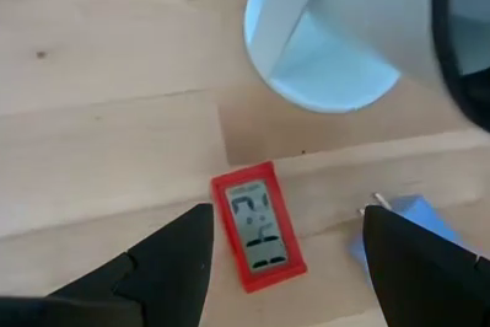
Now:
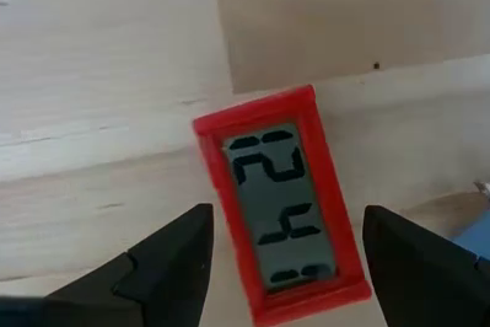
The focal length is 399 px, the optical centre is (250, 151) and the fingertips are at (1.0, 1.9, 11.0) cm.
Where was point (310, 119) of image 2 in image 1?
[271, 178]
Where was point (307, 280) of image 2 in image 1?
[272, 266]
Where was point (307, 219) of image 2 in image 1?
[271, 232]
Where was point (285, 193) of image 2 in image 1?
[260, 218]
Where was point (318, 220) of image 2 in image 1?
[278, 232]
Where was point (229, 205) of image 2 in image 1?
[229, 225]
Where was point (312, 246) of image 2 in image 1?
[275, 246]
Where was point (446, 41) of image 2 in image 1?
[335, 139]
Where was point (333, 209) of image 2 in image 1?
[285, 226]
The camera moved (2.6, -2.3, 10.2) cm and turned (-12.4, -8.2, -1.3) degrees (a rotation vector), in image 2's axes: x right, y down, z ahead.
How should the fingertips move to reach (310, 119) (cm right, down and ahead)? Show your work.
In image 1: (271, 178)
Lens distortion: small
Without the rotation = (271, 178) rotated by (12.4, 8.2, 1.3) degrees = (330, 92)
Shift in y = 92 - 119 = -27 px
Pixels from centre = 92 - 151 = -59 px
Depth = (focal length * move down - pixels from centre * move ahead) / shift = (399 * (-2.3) - (-59) * 10.2) / (-27) = (-917.7 - (-601.8)) / (-27) = -315.9 / (-27) = 11.7 cm
Right of the camera = (x - centre x) * depth / focal length = (310 - 250) * 11.7 / 399 = 1.8 cm
Down from the camera = (y - centre y) * depth / focal length = (119 - 151) * 11.7 / 399 = -0.9 cm
Offset = (right, down, depth) - fingertips = (1.8, -0.9, 11.7) - (1.0, 1.9, 11.0) = (0.8, -2.8, 0.7) cm
Between the fingers? no
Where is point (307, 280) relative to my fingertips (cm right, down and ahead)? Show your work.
In image 1: (272, 266)
Lens distortion: small
Without the rotation = (272, 266) rotated by (12.4, 8.2, 1.3) degrees = (327, 179)
Shift in y = 179 - 280 = -101 px
Pixels from centre = 179 - 151 = 28 px
Depth = (focal length * move down - pixels from centre * move ahead) / shift = (399 * (-2.3) - 28 * 10.2) / (-101) = (-917.7 - 285.6) / (-101) = -1203.3 / (-101) = 11.9 cm
Right of the camera = (x - centre x) * depth / focal length = (307 - 250) * 11.9 / 399 = 1.7 cm
Down from the camera = (y - centre y) * depth / focal length = (280 - 151) * 11.9 / 399 = 3.8 cm
Offset = (right, down, depth) - fingertips = (1.7, 3.8, 11.9) - (1.0, 1.9, 11.0) = (0.7, 1.9, 0.9) cm
Between the fingers? no
